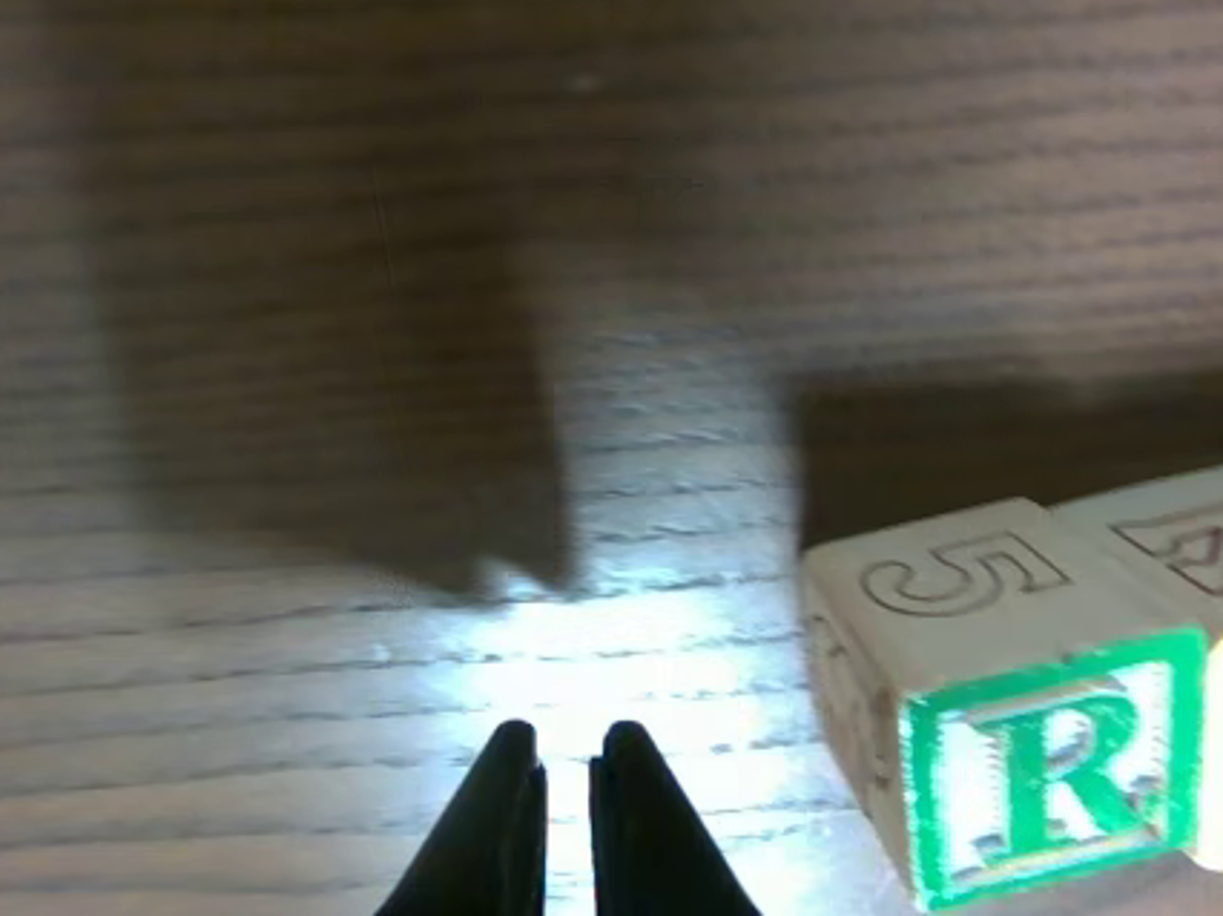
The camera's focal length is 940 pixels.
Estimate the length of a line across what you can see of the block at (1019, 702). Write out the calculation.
Real size ≈ 3.8 cm
Edges: (973, 511), (1062, 876)
Size in the image = √((1062 − 973)² + (876 − 511)²) = 376 px
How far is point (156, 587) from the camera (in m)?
0.105
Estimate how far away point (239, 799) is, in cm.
11.5
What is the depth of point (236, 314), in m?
0.095
